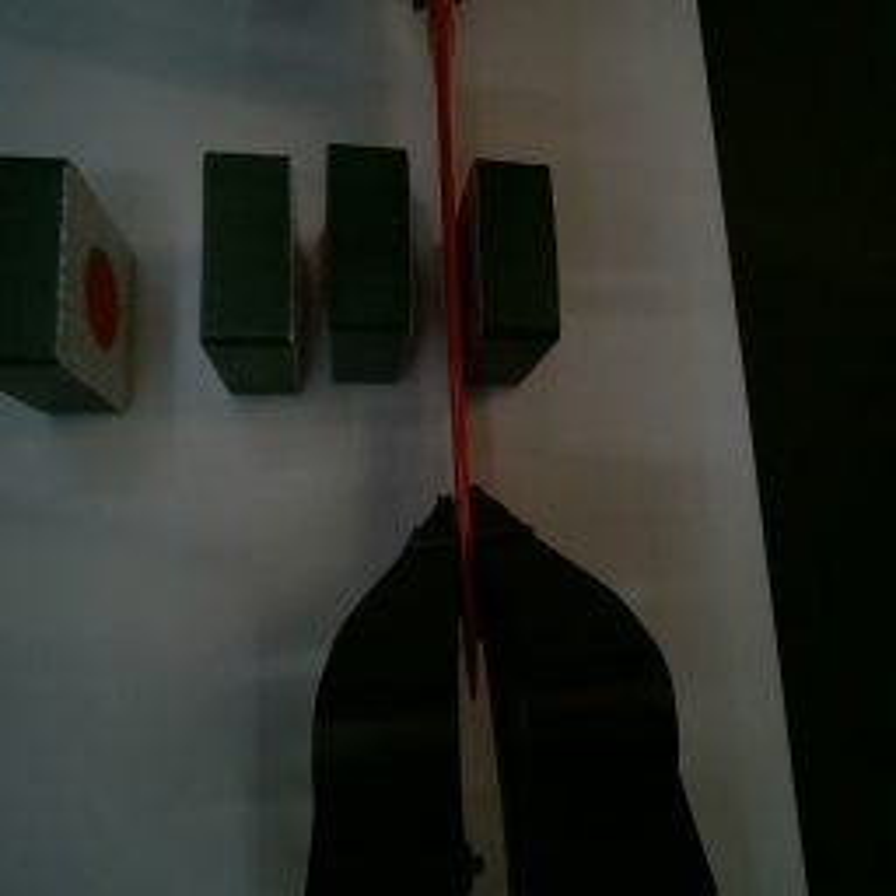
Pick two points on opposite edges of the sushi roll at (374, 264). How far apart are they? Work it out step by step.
Actual size ≈ 1.7 cm
Opposite edges: (327, 264), (407, 264)
Apparent size = 407 - 327 = 80 px
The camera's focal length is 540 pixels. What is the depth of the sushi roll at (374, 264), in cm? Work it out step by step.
Distance from the camera = focal length * actual size / apparent size = 540 * 1.7 / 80 = 11.5 cm
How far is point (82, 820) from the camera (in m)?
0.127
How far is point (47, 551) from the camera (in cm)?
13.3
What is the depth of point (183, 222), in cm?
14.8
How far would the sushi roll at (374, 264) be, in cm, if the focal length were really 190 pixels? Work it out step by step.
Distance from the camera = focal length * actual size / apparent size = 190 * 1.7 / 80 = 4.0 cm
